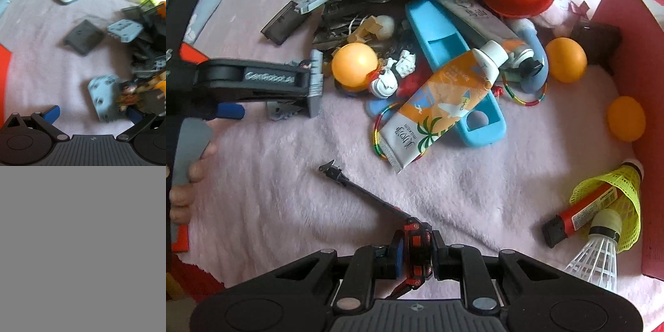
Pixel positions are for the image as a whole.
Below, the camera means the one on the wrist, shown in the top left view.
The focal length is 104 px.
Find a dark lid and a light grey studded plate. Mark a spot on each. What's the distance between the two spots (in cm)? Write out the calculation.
Dark lid: at (83, 37), depth ≈ 17.3 cm
Light grey studded plate: at (103, 95), depth ≈ 14.7 cm
Gap across the image ≈ 10.4 cm
Depth gap = 17.3 - 14.7 = 2.6 cm
Total distance = sqrt(gap across the image^2 + depth gap^2) = sqrt(10.4^2 + 2.6^2) = 10.7 cm
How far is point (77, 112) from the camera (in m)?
0.149
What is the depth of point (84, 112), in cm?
14.9
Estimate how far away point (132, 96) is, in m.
0.138
